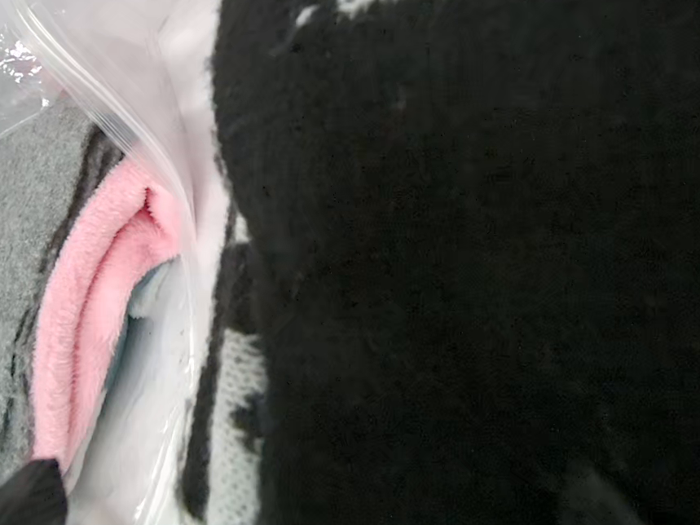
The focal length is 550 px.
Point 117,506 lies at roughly 32 cm from the camera.
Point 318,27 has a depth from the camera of 10 cm.
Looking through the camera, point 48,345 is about 28 cm away.
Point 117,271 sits 29 cm from the camera.
